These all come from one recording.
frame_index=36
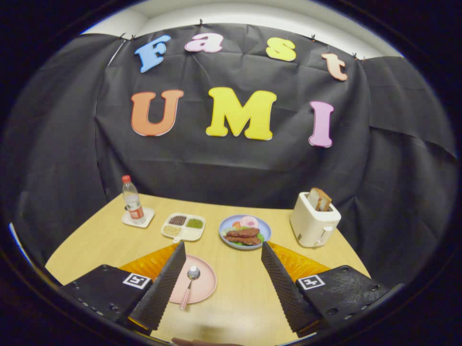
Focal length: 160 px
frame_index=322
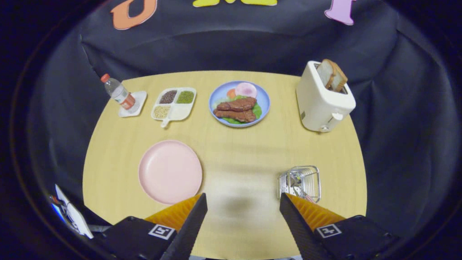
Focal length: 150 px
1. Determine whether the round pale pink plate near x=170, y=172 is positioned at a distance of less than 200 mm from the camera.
nope
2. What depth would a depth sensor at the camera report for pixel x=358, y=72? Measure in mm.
554 mm
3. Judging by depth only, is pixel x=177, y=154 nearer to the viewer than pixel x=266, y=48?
yep
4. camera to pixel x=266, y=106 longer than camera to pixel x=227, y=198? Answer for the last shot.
yep
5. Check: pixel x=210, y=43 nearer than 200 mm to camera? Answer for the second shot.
nope
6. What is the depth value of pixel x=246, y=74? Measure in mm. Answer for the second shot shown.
599 mm
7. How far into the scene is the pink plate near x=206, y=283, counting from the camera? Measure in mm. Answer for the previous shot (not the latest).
316 mm
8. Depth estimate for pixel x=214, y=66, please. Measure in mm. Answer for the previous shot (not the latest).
648 mm
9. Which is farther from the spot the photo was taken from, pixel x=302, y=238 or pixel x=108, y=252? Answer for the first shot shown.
pixel x=302, y=238
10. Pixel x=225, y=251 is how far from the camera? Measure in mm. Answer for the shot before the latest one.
470 mm
